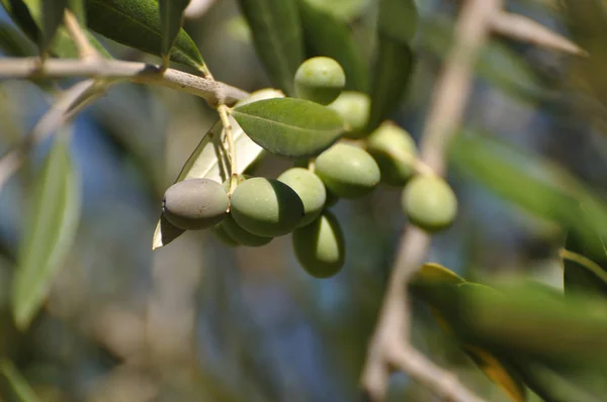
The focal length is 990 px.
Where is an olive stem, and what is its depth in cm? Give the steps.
Pixel: (230, 144)
Edge pixels: (223, 104), (231, 195)
Apparent size = √((231 − 223)² + (195 − 104)²) = 91 px
Real size ≈ 2.2 cm
Distance from the camera = focal length × real size ÷ apparent size = 990 × 2.2 ÷ 91 = 23.9 cm
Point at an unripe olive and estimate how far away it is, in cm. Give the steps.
Pixel: (266, 207)
Edge pixels: (232, 199), (302, 216)
Apparent size = √((302 − 232)² + (216 − 199)²) = 72 px
Real size ≈ 1.6 cm
Distance from the camera = focal length × real size ÷ apparent size = 990 × 1.6 ÷ 72 = 22.0 cm
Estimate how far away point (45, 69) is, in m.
0.233
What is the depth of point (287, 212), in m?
0.220
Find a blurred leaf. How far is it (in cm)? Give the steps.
Pixel: (47, 232)
Edge pixels: (22, 327), (67, 141)
Apparent size = √((67 − 22)² + (327 − 141)²) = 191 px
Real size ≈ 5.8 cm
Distance from the camera = focal length × real size ÷ apparent size = 990 × 5.8 ÷ 191 = 30.1 cm
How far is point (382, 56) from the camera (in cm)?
27.6
